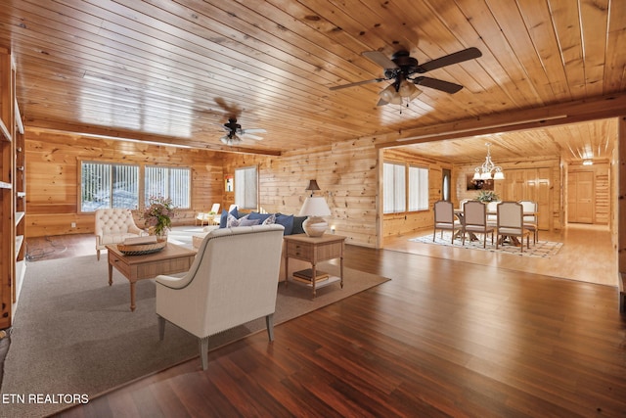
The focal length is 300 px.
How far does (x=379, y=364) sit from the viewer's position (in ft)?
6.90

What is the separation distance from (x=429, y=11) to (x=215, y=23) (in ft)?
5.18

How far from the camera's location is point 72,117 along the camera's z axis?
5074mm

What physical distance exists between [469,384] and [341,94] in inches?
133

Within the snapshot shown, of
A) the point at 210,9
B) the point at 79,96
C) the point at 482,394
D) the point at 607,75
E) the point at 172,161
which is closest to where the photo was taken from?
the point at 482,394

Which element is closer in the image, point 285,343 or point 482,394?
point 482,394

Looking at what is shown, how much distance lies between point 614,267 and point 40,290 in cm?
806

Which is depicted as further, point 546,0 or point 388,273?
point 388,273

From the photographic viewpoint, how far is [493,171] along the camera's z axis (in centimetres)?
864

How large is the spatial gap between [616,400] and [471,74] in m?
2.97

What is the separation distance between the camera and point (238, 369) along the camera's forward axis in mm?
2039

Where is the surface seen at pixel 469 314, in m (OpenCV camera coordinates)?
(1.52, 1.03, 2.95)

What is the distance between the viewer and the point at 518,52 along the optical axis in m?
2.77

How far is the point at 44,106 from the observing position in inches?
174

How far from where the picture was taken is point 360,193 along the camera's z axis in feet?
22.5

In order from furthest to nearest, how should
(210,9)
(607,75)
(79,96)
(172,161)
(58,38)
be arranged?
(172,161) > (79,96) > (607,75) > (58,38) > (210,9)

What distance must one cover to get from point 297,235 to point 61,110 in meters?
4.15

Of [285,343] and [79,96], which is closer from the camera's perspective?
[285,343]

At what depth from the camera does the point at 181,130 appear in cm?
607

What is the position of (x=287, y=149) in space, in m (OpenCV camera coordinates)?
(-0.73, -1.68, 8.50)

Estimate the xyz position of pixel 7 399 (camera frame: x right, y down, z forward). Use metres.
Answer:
(-1.74, 1.08, 1.72)

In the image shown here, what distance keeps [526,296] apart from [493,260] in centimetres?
191

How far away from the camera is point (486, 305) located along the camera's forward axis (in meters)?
3.17
